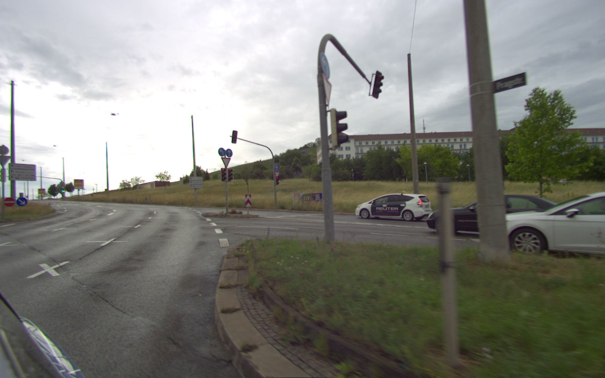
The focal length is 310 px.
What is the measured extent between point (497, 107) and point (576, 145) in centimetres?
1886

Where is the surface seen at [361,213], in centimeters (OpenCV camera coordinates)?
(404, 159, 1989)

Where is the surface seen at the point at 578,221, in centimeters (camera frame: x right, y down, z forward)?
(560, 65, 629)

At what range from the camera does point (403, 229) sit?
14.7 meters

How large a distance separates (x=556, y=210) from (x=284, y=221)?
1545 centimetres

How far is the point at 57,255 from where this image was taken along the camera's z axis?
876 cm

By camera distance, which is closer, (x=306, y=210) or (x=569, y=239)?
(x=569, y=239)

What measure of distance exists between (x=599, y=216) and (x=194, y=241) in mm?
10531

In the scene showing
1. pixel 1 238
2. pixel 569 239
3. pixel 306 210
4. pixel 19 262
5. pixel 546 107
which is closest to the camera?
pixel 569 239

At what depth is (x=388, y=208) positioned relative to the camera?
739 inches

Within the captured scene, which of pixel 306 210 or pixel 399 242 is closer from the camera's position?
pixel 399 242

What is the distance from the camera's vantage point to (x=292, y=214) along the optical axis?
27540 mm

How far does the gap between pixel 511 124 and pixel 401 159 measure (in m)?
19.1

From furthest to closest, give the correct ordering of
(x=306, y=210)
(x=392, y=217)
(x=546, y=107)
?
(x=306, y=210) > (x=546, y=107) > (x=392, y=217)

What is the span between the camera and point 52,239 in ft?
40.5

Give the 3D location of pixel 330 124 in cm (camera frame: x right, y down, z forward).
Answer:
(72, -137, 706)

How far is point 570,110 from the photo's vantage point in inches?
758

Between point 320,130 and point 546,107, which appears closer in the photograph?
point 320,130

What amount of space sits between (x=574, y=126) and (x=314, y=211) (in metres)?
18.1

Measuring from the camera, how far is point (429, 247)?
8.51m

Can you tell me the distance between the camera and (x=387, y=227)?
16.0 m

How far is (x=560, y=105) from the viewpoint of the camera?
19751 millimetres

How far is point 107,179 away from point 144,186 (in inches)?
483
